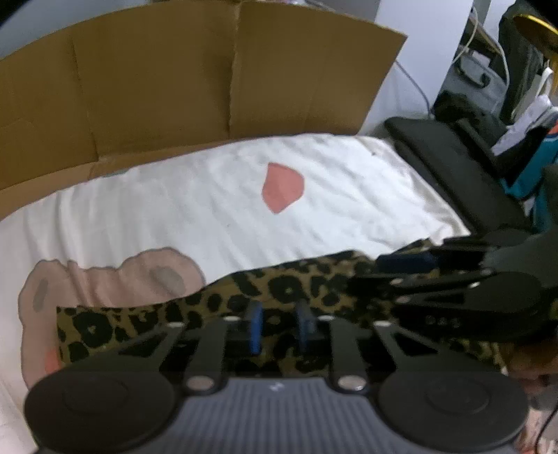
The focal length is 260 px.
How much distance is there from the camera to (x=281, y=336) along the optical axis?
150 millimetres

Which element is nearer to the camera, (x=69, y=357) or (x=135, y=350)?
(x=135, y=350)

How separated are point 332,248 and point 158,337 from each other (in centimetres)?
20.0

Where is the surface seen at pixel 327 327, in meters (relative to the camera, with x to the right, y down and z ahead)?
(0.020, 0.035, 0.094)

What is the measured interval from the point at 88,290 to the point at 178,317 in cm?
9.2

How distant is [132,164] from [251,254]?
204mm

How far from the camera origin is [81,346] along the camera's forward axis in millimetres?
133

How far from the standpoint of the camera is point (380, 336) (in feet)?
0.26

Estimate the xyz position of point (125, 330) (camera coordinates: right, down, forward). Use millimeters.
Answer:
(-113, 70, 160)

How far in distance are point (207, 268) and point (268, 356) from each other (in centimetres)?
9.9

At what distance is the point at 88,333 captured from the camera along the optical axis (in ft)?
0.47

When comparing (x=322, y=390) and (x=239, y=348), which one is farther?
(x=239, y=348)

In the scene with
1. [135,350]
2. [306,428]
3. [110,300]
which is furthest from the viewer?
[110,300]

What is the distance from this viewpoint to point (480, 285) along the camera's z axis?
0.341 feet

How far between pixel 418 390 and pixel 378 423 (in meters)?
0.02

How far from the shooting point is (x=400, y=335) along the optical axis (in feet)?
0.26

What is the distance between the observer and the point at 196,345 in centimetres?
8.0

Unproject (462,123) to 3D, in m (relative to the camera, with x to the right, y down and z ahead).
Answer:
(0.339, -0.204, 0.346)

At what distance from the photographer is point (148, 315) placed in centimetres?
17.3

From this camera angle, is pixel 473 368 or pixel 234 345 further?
pixel 234 345

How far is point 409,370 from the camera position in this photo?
0.187 ft

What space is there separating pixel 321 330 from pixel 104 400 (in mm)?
79

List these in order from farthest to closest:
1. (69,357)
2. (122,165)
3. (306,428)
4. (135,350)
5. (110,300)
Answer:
1. (122,165)
2. (110,300)
3. (69,357)
4. (135,350)
5. (306,428)
